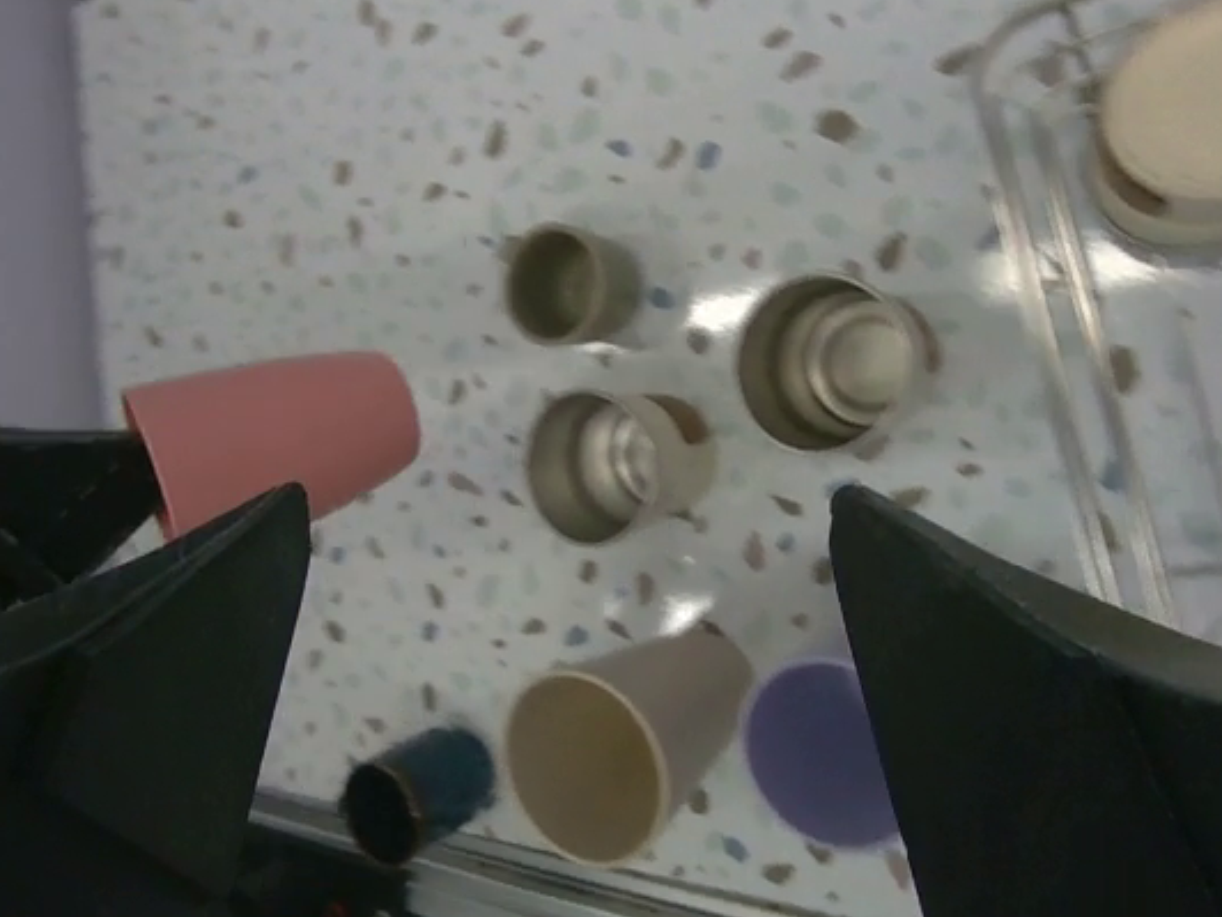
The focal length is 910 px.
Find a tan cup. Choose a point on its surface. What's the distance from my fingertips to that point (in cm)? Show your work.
Where the fingertips would meet: pixel (567, 504), depth ~ 14.9 cm
Tan cup: pixel (616, 736), depth ~ 45.6 cm
Forward = object depth - fingertip depth = 45.6 - 14.9 = 30.7 cm
Right of the fingertips ~ 2.2 cm
Down from the fingertips ~ 15.4 cm
Total distance = sqrt(forward**2 + right**2 + down**2) = sqrt(30.7**2 + 2.2**2 + 15.4**2) = 34.4 cm
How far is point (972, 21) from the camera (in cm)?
41.6
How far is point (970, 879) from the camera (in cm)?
9.4
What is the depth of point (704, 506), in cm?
50.1
